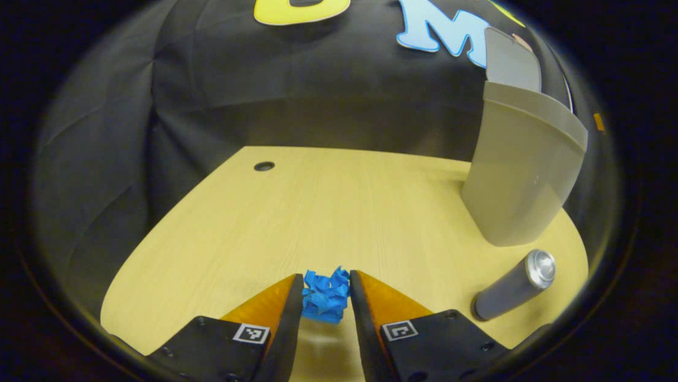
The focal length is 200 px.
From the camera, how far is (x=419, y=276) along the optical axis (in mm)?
226

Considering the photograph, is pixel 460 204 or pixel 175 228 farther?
pixel 460 204

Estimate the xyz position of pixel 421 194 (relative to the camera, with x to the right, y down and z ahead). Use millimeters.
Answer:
(184, 8, 406)

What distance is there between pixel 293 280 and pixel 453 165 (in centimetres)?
60.5

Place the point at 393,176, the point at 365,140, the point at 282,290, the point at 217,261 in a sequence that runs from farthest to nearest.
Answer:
1. the point at 365,140
2. the point at 393,176
3. the point at 217,261
4. the point at 282,290

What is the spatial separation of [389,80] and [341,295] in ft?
1.83

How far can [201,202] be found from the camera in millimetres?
320

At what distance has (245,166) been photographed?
46.3 centimetres

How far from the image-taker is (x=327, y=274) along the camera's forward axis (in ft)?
0.74

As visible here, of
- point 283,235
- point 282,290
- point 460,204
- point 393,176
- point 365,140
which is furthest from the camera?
point 365,140

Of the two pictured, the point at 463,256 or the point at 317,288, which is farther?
the point at 463,256

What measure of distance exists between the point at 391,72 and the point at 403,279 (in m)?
0.55

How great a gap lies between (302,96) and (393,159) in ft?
1.10

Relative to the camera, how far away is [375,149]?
57.7cm

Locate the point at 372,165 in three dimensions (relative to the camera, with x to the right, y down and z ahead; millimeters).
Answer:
(91, -79, 514)

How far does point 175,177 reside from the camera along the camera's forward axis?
26.02 inches

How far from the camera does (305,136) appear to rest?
56.6 centimetres

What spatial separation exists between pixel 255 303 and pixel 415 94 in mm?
610

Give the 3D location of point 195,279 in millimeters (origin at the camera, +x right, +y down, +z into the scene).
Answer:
(-186, 134, 180)

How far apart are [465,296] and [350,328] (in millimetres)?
164

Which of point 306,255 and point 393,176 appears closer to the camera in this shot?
point 306,255

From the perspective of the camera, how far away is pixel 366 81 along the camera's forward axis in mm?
454

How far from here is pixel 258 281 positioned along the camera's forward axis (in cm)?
20.1
